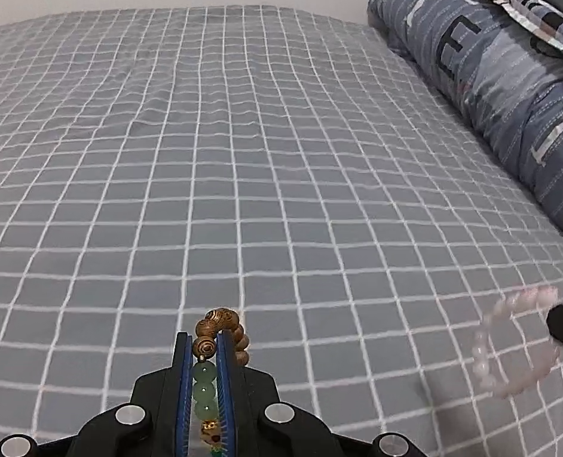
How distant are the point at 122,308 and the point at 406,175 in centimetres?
42.7

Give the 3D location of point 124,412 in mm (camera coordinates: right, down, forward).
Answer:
(-32, 39, 65)

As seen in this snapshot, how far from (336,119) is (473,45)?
37.4cm

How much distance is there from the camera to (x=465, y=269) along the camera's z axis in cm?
38.8

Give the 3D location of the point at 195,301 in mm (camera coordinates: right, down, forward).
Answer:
(-71, 61, 294)

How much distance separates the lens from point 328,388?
257mm

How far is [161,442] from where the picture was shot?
6.2 centimetres

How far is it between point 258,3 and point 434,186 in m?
0.77

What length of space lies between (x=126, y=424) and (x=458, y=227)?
0.47 meters

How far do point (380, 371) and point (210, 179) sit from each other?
283 millimetres

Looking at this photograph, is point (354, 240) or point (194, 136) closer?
point (354, 240)

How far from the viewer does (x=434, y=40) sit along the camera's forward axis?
728mm

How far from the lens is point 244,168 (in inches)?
18.06

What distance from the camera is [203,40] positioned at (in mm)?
772

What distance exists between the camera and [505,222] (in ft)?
1.59

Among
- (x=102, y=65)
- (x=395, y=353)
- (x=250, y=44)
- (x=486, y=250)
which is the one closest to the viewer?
(x=395, y=353)

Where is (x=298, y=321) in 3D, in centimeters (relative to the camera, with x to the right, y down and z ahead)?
(1.5, 7.6, 29.7)

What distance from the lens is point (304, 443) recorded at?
6.3 cm

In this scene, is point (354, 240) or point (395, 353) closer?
point (395, 353)

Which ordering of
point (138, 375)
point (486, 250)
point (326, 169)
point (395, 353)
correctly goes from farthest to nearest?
point (326, 169) > point (486, 250) > point (395, 353) > point (138, 375)

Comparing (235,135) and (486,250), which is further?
(235,135)

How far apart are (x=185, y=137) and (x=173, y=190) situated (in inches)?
4.98

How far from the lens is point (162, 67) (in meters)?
0.67
